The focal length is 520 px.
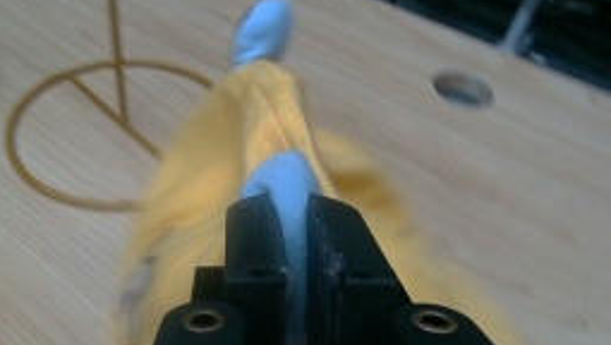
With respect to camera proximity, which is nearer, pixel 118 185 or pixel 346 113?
pixel 118 185

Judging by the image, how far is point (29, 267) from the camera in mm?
266

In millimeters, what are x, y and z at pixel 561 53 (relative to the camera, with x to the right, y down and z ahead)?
(791, -365, 1782)

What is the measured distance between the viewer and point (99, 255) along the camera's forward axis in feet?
0.919

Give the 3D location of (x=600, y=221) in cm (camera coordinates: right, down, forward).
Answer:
(19.1, 3.4, 36.8)

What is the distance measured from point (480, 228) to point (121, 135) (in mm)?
246

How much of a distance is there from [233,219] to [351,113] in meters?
0.320

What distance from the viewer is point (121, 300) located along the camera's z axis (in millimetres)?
262

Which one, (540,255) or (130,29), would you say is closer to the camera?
(540,255)

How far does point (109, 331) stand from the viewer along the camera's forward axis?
0.815 feet

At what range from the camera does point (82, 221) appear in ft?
0.965

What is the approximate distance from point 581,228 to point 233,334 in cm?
34.7

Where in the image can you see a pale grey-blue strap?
(283, 188)

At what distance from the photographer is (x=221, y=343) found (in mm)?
64

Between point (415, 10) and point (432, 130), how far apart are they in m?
1.572

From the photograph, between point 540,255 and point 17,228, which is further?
point 540,255

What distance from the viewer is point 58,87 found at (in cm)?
38.0

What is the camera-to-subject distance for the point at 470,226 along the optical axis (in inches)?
13.59
